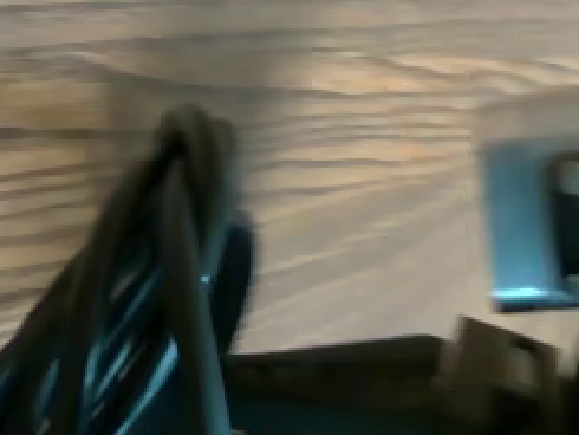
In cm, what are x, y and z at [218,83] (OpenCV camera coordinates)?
(-1.8, -3.2, 19.2)

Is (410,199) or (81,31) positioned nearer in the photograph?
(81,31)

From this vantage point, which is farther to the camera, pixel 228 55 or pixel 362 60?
pixel 362 60

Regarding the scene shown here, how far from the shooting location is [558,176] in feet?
0.45

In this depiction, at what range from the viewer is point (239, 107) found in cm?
20.3

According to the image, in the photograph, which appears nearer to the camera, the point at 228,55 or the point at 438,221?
the point at 228,55

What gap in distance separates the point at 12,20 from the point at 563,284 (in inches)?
4.24

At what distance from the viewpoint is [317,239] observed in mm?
275

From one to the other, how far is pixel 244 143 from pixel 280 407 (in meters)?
0.08

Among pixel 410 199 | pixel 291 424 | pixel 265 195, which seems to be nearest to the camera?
pixel 291 424

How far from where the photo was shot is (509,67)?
383mm

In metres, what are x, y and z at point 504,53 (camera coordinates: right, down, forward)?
(0.098, -0.075, 0.368)

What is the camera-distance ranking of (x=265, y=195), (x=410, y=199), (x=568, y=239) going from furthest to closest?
(x=410, y=199)
(x=265, y=195)
(x=568, y=239)

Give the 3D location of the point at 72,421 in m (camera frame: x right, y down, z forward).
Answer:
(-0.032, 0.030, 0.109)

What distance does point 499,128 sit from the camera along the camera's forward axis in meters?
0.14

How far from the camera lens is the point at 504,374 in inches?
6.69

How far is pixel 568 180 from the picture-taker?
13.6 cm

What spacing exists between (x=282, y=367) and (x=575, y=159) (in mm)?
77

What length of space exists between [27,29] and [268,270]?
132 millimetres

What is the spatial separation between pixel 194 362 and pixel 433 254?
315 millimetres

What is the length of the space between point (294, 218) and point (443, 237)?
0.550ft

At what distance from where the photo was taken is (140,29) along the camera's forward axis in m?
0.16

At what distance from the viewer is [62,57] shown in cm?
14.6
